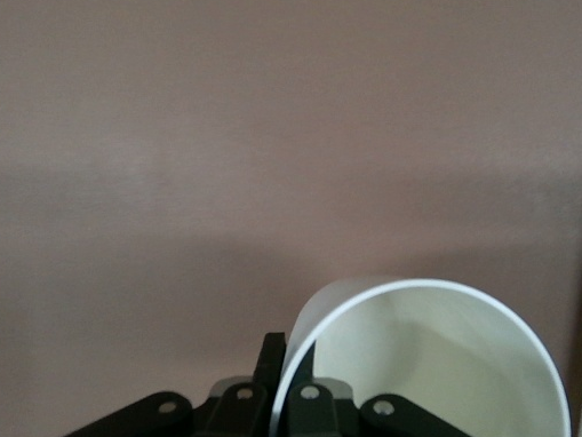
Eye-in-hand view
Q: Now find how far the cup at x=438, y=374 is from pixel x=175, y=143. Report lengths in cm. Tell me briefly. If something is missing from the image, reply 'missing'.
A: 19.3 centimetres
